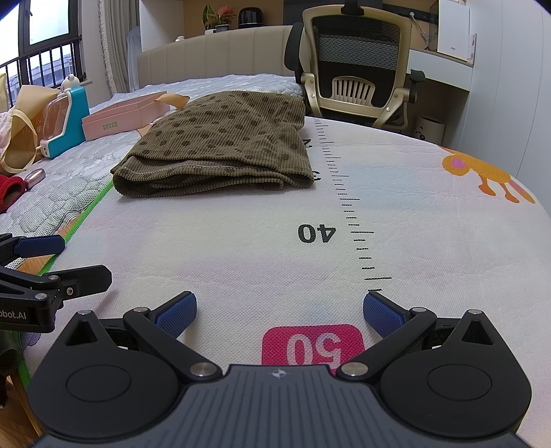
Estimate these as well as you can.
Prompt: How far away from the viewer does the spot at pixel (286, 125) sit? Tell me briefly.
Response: Depth: 0.321 meters.

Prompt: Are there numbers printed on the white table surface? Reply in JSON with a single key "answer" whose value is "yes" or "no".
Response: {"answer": "yes"}

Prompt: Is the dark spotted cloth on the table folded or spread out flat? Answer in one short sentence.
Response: The dark spotted cloth is folded.

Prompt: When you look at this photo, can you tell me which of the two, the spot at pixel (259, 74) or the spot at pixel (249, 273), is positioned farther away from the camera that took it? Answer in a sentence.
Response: The spot at pixel (259, 74) sits farther back.

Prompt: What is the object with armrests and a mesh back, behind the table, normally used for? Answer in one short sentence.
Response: It is normally used for sitting on, such as while working at a desk.

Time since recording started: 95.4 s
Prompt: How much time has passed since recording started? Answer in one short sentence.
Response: 95.4 s have passed since recording started.

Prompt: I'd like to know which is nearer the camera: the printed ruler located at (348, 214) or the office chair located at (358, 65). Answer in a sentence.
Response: It's the printed ruler.

